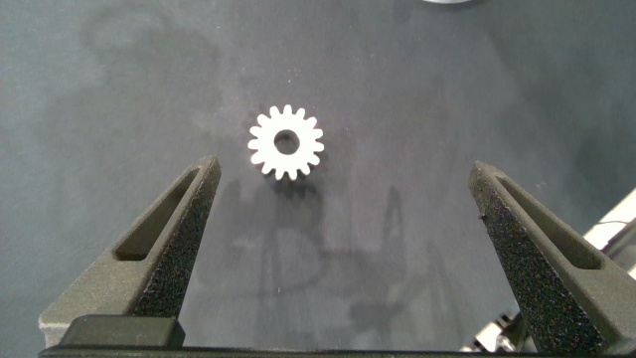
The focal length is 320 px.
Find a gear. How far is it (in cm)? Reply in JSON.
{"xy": [285, 122], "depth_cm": 18.1}
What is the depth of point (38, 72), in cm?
18.4
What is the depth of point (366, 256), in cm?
21.4
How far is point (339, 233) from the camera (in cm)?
21.2
